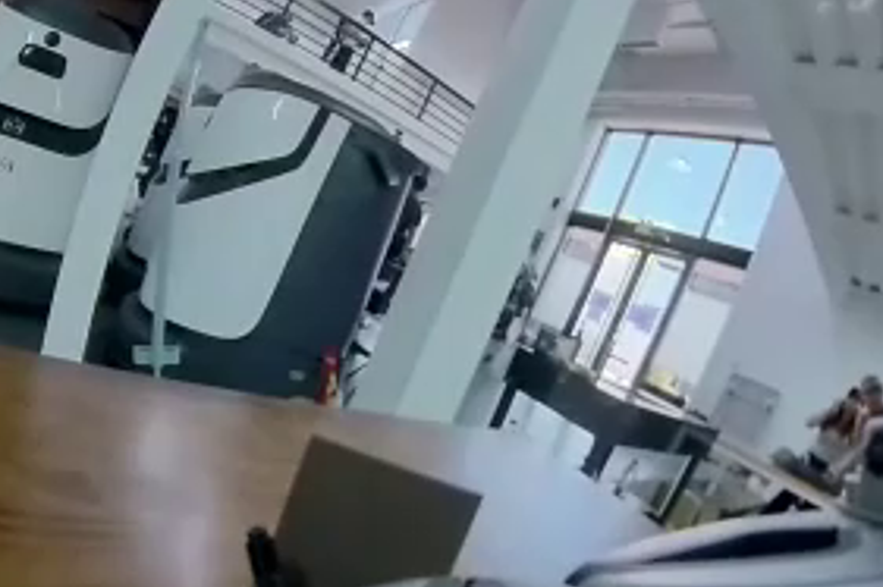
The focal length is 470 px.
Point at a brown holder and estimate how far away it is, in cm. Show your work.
Location: (375, 519)
Edges: (283, 504), (455, 567)
Apparent size = sqrt((455 - 283)**2 + (567 - 504)**2) = 183 px
Actual size ~ 8.1 cm
Distance from the camera = focal length * actual size / apparent size = 470 * 8.1 / 183 = 20.8 cm
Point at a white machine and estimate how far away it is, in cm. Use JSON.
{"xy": [32, 158], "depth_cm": 116.9}
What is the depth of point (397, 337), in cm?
129.2
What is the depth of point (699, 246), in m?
6.064
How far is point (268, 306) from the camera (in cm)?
134.3
